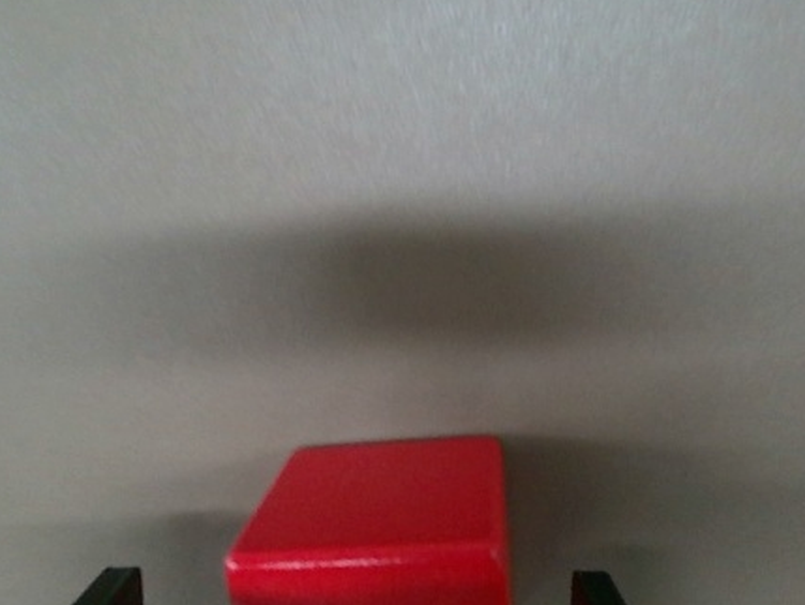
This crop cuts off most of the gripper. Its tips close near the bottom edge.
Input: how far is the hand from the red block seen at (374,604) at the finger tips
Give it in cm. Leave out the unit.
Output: 5
